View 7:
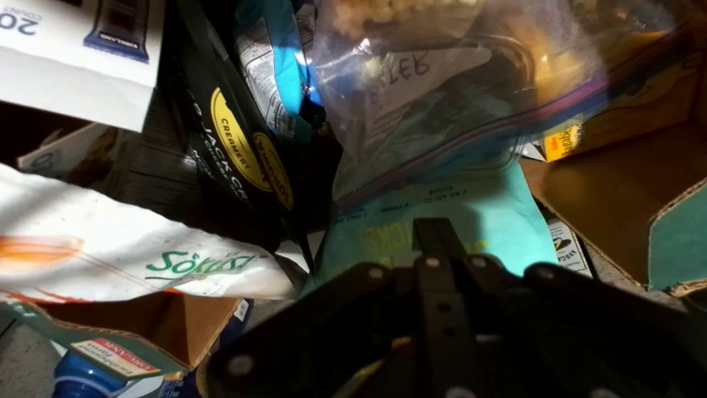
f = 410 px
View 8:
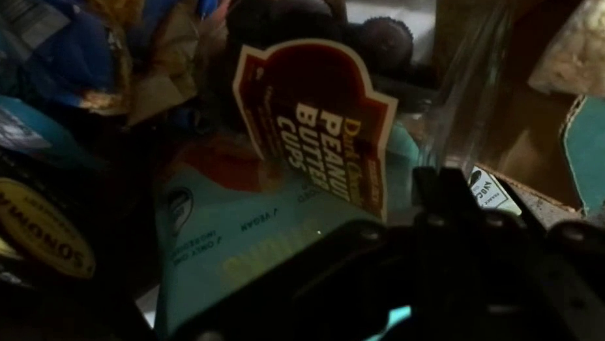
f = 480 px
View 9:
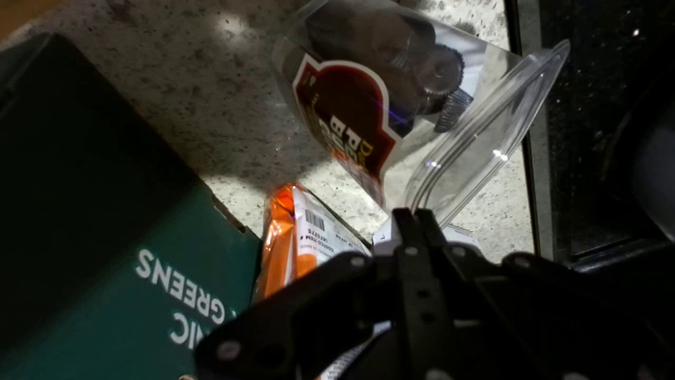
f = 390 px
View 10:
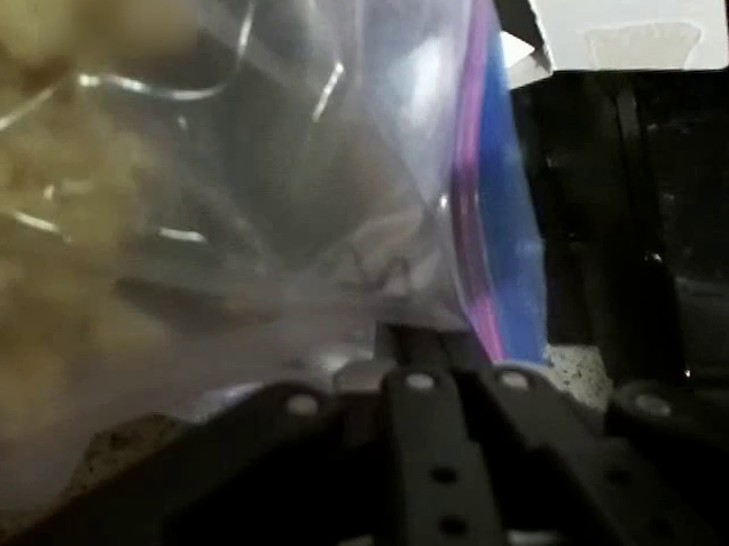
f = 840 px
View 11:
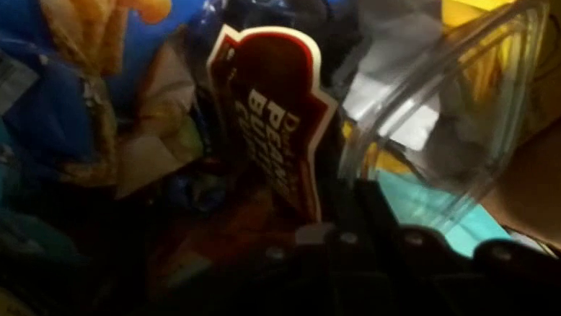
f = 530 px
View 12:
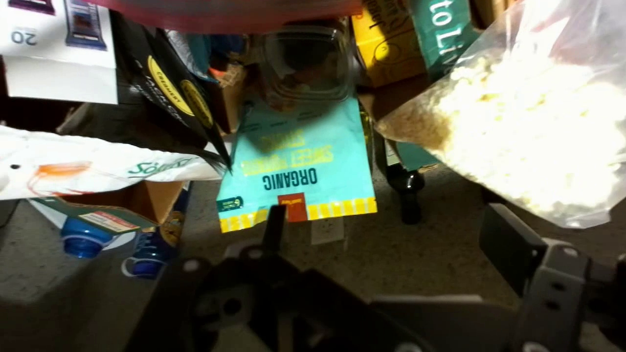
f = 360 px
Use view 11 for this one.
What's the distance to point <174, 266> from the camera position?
approximately 0.292 meters

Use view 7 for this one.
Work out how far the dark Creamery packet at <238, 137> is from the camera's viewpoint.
approximately 0.325 meters

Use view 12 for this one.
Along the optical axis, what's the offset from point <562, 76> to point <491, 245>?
approximately -0.095 meters

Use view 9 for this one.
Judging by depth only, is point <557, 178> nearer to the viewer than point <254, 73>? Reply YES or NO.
NO

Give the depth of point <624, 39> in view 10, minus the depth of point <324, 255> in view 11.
0.148 meters

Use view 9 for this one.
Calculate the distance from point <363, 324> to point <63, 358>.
approximately 0.148 meters

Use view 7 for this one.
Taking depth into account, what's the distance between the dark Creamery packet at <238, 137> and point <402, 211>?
approximately 0.153 meters

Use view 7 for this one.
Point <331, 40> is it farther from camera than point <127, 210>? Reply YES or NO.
YES

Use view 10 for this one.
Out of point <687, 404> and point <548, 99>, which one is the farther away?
point <548, 99>

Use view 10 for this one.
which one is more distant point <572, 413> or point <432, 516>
point <572, 413>

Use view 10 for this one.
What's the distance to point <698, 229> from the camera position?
approximately 0.388 meters

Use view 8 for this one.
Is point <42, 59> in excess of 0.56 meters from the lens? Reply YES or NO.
NO

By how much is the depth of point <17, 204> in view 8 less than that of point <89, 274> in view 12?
0.742 meters

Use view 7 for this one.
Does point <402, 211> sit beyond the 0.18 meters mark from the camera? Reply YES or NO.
YES

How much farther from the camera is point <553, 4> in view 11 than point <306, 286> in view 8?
0.142 meters

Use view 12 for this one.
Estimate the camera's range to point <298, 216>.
approximately 0.505 meters

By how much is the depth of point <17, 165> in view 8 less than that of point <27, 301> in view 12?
0.621 meters

